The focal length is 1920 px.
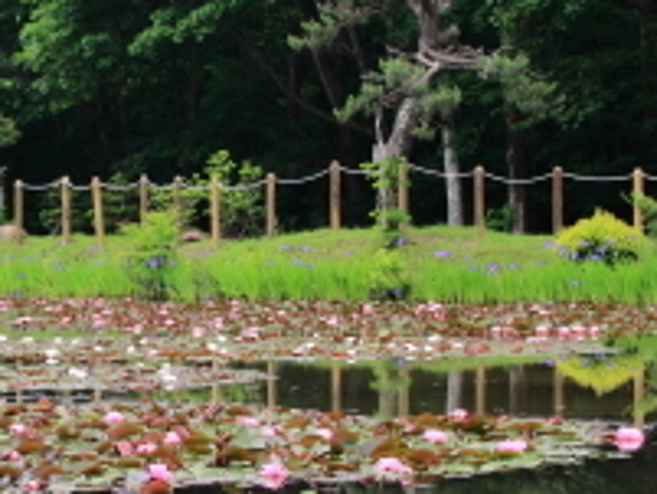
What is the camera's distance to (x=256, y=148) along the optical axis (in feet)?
105

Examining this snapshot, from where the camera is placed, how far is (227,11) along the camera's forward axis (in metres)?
27.6

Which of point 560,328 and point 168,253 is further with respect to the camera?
point 168,253

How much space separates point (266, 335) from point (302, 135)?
59.8 ft

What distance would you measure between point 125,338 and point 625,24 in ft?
56.1

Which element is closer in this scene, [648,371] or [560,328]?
[648,371]

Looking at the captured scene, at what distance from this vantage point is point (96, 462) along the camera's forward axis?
6134 millimetres

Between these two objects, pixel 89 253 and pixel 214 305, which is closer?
pixel 214 305

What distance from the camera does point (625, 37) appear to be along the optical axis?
28.7m

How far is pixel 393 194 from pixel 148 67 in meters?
7.38

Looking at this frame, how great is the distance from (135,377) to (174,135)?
2188 centimetres

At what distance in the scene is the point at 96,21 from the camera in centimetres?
2916

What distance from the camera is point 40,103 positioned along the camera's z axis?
30.7 meters

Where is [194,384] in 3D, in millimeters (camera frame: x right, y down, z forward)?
(-662, 679, 9496)

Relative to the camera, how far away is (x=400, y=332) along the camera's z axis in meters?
13.4

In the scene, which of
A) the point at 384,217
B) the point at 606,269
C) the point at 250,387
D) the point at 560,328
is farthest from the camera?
the point at 384,217

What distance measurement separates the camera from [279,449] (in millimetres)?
6477

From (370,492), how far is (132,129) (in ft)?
93.9

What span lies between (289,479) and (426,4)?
764 inches

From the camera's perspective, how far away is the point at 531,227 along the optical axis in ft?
96.2

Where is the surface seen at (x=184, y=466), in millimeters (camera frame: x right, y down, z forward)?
(-465, 710, 6213)

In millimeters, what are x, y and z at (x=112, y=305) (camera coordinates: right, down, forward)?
(-1849, 504, 16436)

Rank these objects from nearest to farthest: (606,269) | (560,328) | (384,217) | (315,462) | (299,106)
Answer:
(315,462), (560,328), (606,269), (384,217), (299,106)
